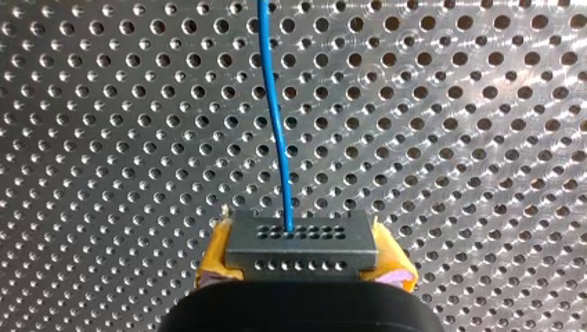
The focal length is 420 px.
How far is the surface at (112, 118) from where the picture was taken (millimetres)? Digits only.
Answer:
287
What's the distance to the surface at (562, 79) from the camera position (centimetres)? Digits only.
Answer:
24.2
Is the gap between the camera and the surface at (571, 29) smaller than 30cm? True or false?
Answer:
True.
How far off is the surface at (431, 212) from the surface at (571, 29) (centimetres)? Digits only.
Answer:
13.4
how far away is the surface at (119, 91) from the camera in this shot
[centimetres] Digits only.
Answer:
27.7
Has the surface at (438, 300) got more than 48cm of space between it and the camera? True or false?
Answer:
False.
